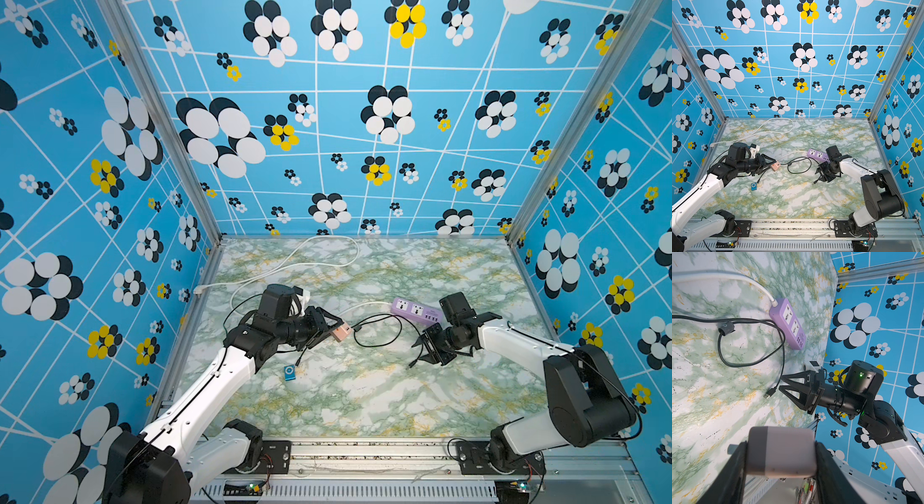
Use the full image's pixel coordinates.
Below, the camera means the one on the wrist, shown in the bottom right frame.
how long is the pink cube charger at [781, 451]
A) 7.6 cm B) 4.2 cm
B
